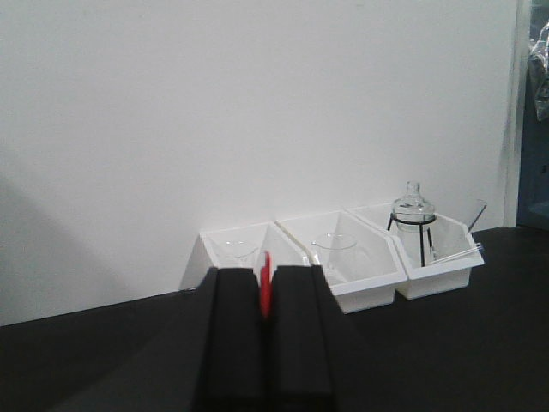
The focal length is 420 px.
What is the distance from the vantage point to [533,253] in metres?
0.903

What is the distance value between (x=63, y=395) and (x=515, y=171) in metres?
1.036

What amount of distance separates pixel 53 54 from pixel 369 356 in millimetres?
744

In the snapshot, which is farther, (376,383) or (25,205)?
(25,205)

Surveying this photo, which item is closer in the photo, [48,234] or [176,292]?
[48,234]

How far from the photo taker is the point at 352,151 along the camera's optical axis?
0.893 m

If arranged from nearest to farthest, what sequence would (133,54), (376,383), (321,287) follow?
(376,383) → (321,287) → (133,54)

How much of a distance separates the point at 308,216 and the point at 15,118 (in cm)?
56.0

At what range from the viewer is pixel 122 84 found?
727 mm

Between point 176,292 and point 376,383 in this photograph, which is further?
point 176,292

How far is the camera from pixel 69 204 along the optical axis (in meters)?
0.743

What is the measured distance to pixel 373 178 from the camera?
92.4cm

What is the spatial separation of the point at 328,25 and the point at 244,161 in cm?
30.6

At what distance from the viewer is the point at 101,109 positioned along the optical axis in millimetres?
725

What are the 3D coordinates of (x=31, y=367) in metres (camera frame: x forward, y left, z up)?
(0.634, 0.346, -0.270)

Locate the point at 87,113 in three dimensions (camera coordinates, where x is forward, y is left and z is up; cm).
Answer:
(72.0, 29.9, 12.3)

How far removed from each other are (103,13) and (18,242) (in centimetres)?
41.2

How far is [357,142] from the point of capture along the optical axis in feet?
2.925

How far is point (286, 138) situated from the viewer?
0.840 m

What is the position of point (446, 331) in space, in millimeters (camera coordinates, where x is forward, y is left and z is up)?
(660, -282, -225)

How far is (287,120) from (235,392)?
0.778 metres

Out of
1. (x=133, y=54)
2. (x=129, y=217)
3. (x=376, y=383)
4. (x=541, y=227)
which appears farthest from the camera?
(x=541, y=227)

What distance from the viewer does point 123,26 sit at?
0.707 m
